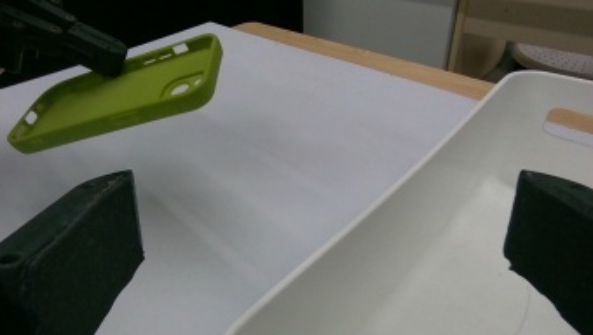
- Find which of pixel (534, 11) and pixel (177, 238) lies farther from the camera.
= pixel (534, 11)
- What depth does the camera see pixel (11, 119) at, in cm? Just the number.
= 45.1
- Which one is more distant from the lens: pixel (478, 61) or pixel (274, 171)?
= pixel (478, 61)
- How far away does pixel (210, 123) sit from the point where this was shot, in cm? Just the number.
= 41.7
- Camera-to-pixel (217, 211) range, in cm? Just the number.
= 30.3
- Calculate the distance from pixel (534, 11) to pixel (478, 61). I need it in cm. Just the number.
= 45.2
